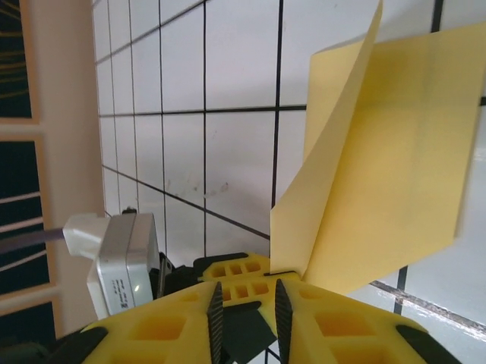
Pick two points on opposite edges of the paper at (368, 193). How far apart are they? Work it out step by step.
Actual size ~ 14.4 cm
Edge pixels: (348, 291), (401, 40)
Apparent size = sqrt((401 - 348)**2 + (291 - 40)**2) = 257 px
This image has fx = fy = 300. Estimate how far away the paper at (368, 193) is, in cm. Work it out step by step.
Depth = focal length * actual size / apparent size = 300 * 14.4 / 257 = 16.8 cm
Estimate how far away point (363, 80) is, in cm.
16.3
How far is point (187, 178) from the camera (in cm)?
33.7
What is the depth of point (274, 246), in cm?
18.5
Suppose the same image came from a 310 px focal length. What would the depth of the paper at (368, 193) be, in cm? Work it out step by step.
Depth = focal length * actual size / apparent size = 310 * 14.4 / 257 = 17.4 cm
